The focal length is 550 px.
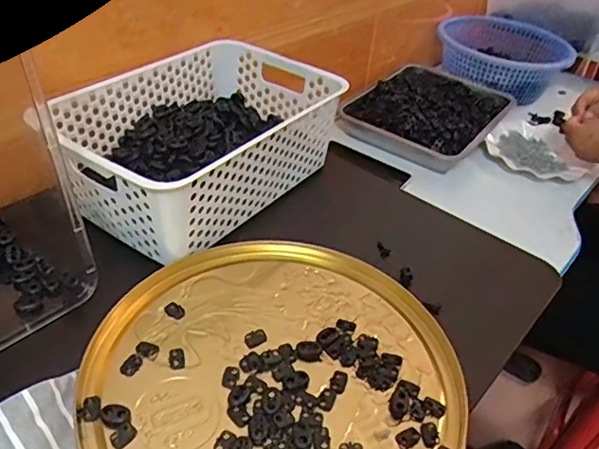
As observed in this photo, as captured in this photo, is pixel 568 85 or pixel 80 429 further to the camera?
pixel 568 85

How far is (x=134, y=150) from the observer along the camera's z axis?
2.059 feet

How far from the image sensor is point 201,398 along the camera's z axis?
42.5 centimetres

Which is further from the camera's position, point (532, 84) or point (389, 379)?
point (532, 84)

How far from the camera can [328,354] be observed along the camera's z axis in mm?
465

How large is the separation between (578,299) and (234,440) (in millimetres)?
706

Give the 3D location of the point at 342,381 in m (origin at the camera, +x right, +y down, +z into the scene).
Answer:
(0.035, 0.127, 0.446)

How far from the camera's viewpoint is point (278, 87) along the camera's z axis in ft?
2.365

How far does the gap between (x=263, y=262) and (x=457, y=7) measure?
114.1 centimetres

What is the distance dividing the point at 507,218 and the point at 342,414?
22.85 inches

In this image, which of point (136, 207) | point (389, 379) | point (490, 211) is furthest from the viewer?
point (490, 211)

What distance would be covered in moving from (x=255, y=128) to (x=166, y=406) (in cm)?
40.9

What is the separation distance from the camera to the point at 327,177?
27.70 inches

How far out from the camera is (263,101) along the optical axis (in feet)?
2.436

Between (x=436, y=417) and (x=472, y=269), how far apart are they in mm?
263

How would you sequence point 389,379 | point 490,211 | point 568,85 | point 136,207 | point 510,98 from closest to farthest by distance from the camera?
1. point 389,379
2. point 136,207
3. point 490,211
4. point 510,98
5. point 568,85

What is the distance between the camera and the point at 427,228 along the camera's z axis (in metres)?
0.684

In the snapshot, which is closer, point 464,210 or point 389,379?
point 389,379

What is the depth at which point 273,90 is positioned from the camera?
0.728 meters

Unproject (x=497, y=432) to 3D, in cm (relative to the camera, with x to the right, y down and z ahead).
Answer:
(51.7, 54.4, 144.2)

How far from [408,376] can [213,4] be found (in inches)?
20.38

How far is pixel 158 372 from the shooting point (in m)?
0.442

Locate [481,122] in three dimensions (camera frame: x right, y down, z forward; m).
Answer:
(0.340, -0.191, 1.033)
